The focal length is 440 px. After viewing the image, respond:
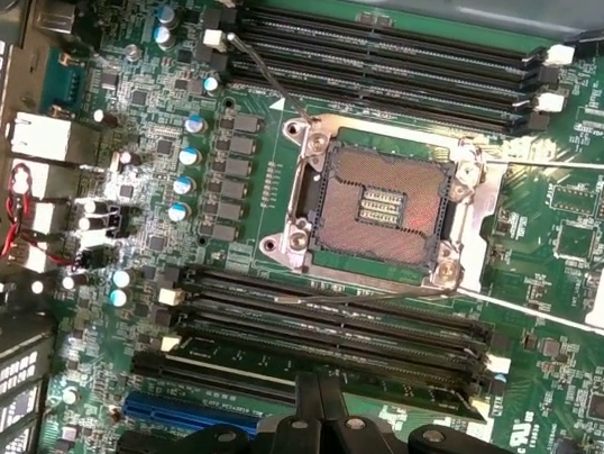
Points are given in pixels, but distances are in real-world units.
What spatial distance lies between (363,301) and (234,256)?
0.212 ft

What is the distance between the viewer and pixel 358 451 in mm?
93

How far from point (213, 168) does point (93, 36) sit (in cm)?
8.3

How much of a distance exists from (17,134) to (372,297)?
6.74 inches

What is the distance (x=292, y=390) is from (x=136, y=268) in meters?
0.095

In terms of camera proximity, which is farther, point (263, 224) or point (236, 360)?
point (263, 224)

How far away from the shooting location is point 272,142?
0.684ft

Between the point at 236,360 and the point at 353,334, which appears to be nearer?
the point at 236,360

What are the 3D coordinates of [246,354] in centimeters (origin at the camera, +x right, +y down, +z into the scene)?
(-2.5, 5.7, 19.9)

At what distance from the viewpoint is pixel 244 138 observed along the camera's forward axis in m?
0.202

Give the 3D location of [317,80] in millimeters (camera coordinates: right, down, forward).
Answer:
(7, -69, 207)

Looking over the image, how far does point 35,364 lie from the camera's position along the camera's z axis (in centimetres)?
20.1

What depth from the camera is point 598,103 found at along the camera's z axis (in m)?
0.206

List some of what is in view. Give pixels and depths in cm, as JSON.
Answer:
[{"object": "ram", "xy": [414, 386], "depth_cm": 20.4}, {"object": "socket", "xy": [381, 202], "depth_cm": 21.0}]

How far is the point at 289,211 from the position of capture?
203 mm

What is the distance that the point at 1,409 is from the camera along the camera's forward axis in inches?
7.13

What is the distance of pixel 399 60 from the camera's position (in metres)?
0.205
